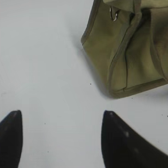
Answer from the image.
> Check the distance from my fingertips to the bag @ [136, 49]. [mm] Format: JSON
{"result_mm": 212}
